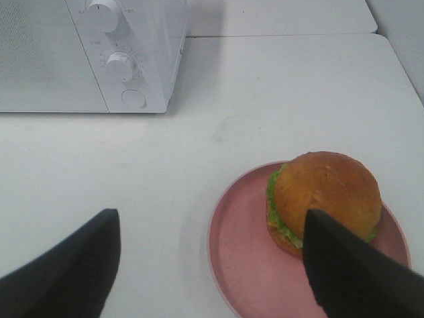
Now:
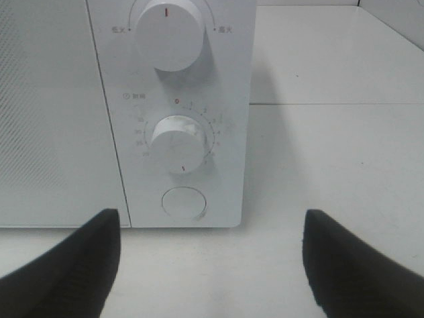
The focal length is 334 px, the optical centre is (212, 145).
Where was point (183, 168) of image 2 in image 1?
[124, 79]
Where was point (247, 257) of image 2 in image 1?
[169, 128]
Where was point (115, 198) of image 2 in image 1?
[95, 94]
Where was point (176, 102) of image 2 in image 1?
[116, 46]
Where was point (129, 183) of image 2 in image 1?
[102, 88]
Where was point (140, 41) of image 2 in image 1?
[90, 19]
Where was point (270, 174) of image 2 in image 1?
[197, 85]
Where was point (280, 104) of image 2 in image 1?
[222, 36]
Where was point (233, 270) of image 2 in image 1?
[160, 133]
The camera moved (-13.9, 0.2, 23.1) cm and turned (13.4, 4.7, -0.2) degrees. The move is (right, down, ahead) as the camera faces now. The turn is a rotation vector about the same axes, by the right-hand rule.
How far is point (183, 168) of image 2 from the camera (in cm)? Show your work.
In image 1: (124, 79)
Lens distortion: small
With the camera's turn undone = (124, 79) rotated by (-13.4, -4.7, 0.2) degrees = (96, 157)
Disparity in x = 96 - 183 = -87 px
Pixels from centre = 96 - 212 = -116 px
Depth = (focal length * move right - pixels from centre * move ahead) / disparity = (334 * (-13.9) - (-116) * 23.1) / (-87) = (-4642.6 - (-2679.6)) / (-87) = -1963 / (-87) = 22.6 cm
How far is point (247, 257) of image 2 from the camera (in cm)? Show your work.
In image 1: (169, 128)
Lens distortion: small
With the camera's turn undone = (169, 128) rotated by (-13.4, -4.7, 0.2) degrees = (140, 207)
Disparity in x = 140 - 247 = -107 px
Pixels from centre = 140 - 212 = -72 px
Depth = (focal length * move right - pixels from centre * move ahead) / disparity = (334 * (-13.9) - (-72) * 23.1) / (-107) = (-4642.6 - (-1663.2)) / (-107) = -2979.4 / (-107) = 27.8 cm
